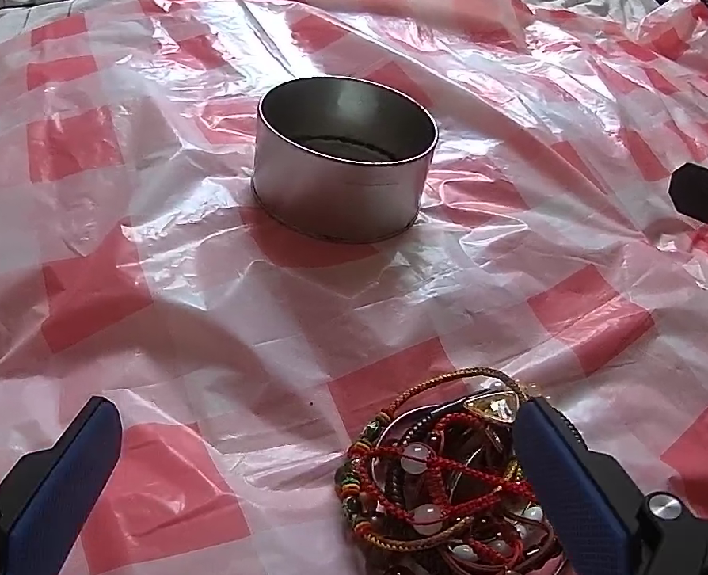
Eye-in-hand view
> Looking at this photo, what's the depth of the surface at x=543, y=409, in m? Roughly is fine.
It's 0.11 meters away.
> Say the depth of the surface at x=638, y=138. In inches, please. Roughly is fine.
It's roughly 15 inches from the lens.
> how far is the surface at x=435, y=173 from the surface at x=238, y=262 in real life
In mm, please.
roughly 145 millimeters
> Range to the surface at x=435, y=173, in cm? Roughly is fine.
It's roughly 30 centimeters from the lens.
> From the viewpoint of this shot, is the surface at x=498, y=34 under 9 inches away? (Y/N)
N
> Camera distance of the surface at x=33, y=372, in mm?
About 180 millimeters from the camera.
